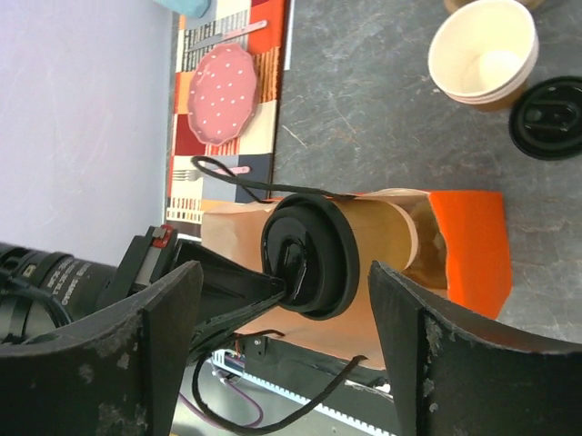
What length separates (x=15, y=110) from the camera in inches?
26.06

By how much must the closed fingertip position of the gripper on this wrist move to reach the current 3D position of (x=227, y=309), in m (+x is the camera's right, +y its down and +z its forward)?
(-0.037, 0.036, 0.075)

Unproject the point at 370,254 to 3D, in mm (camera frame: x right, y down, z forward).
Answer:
(56, 25, 244)

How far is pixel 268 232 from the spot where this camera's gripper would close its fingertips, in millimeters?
112

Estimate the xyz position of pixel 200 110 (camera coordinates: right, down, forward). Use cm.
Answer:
(-18.4, -22.5, 73.4)

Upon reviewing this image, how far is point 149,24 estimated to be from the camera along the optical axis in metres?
0.86

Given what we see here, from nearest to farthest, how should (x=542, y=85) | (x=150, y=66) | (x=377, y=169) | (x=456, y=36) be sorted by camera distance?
1. (x=456, y=36)
2. (x=542, y=85)
3. (x=377, y=169)
4. (x=150, y=66)

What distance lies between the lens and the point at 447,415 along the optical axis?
0.08 meters

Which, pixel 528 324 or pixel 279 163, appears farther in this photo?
pixel 279 163

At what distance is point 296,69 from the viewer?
1.969 ft

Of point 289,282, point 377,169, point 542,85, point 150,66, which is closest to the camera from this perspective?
point 289,282

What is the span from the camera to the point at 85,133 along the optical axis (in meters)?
0.76

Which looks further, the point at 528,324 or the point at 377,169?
the point at 377,169

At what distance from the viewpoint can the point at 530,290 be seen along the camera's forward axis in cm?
39.7

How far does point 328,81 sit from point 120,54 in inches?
21.20

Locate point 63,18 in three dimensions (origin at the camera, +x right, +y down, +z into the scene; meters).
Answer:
(-0.458, -0.406, 0.714)

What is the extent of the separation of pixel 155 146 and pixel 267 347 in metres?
0.57

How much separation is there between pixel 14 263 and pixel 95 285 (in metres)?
0.04

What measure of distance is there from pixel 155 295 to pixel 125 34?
90.9cm

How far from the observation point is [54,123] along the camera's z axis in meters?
0.71

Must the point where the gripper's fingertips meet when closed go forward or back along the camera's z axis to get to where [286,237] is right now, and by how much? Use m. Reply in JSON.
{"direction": "forward", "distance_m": 0.095}

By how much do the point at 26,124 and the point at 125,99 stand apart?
0.21 meters

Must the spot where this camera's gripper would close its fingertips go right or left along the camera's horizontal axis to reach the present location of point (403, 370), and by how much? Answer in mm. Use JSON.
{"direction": "right", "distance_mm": 35}

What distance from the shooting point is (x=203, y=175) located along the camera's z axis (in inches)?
29.13

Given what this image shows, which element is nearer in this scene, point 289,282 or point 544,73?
point 289,282

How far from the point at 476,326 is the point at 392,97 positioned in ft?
1.55

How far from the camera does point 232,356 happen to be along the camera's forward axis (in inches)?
27.01
